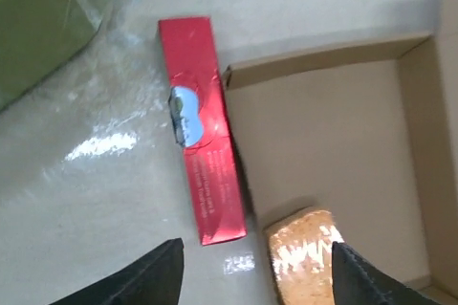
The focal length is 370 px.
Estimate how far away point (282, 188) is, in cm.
36.6
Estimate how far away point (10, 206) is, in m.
0.318
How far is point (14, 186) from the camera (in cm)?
31.8
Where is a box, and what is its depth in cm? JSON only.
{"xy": [186, 37], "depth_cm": 29.4}
